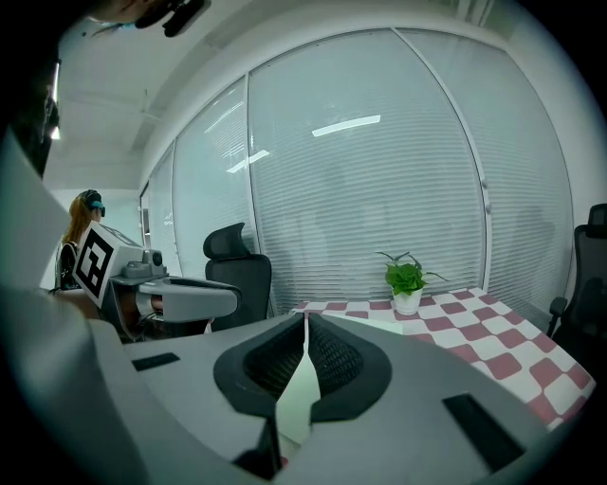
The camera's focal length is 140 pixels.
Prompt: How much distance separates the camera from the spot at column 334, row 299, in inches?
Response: 25.6 inches

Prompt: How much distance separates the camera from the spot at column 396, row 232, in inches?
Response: 20.7 inches

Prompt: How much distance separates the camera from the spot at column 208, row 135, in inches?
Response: 33.6 inches

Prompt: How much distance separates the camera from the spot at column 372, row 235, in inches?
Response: 22.3 inches

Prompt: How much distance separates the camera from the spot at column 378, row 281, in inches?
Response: 22.4 inches

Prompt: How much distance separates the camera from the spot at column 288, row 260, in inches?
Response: 28.3 inches

